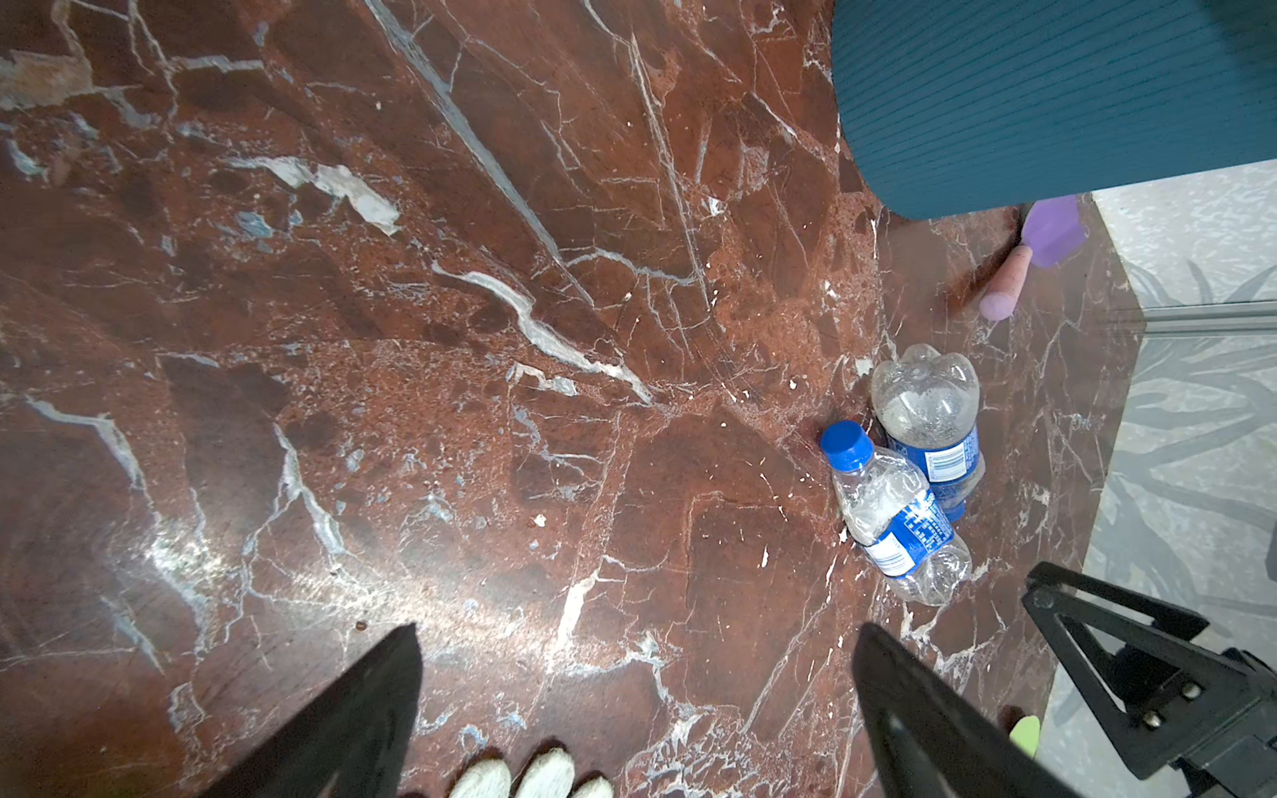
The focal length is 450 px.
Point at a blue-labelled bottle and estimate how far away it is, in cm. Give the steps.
Location: (898, 525)
Edges: (836, 422), (945, 602)
Apparent size = sqrt((945 - 836)^2 + (602 - 422)^2) = 210 px
Real size ≈ 16.1 cm
Depth = focal length * real size / apparent size = 450 * 16.1 / 210 = 34.5 cm
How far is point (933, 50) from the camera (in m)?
0.25
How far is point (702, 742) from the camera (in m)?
0.29
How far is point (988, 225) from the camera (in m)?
0.42
